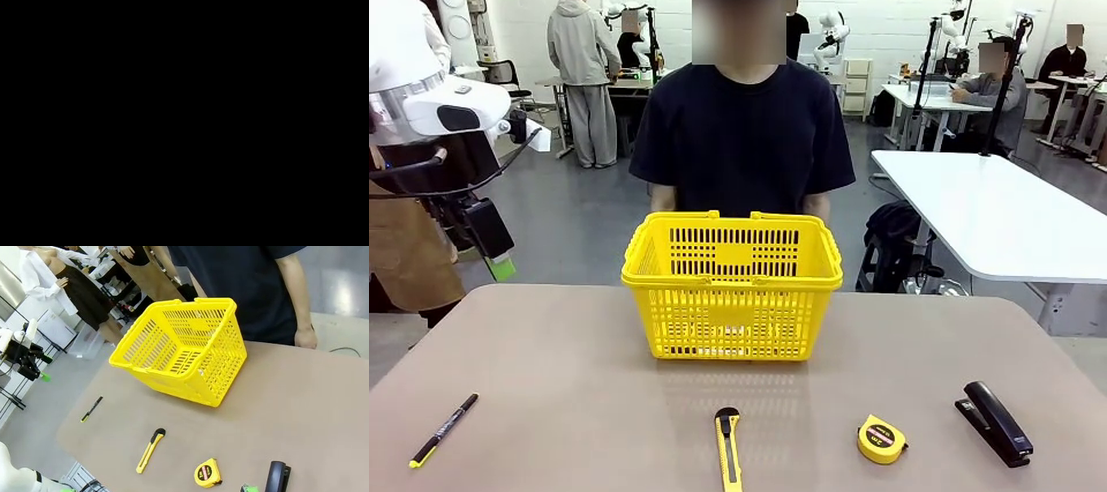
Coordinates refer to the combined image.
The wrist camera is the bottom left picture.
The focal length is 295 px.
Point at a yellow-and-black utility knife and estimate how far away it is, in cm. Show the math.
Position in the image: (149, 451)
Endpoints: (136, 472), (162, 428)
Apparent size = √((162 − 136)² + (472 − 428)²) = 51 px
Real size ≈ 14.5 cm
Depth = focal length × real size ÷ apparent size = 295 × 14.5 ÷ 51 = 83.9 cm
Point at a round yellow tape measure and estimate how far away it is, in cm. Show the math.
Position in the image: (206, 473)
Endpoints: (194, 478), (219, 470)
Apparent size = √((219 − 194)² + (478 − 470)²) = 26 px
Real size ≈ 6.2 cm
Depth = focal length × real size ÷ apparent size = 295 × 6.2 ÷ 26 = 70.3 cm
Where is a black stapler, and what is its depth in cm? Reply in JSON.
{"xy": [275, 484], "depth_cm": 52.3}
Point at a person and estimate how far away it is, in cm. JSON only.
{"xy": [245, 250], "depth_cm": 74.0}
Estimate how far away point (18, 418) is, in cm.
402.2
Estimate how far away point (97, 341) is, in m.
3.582
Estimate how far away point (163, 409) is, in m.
0.915
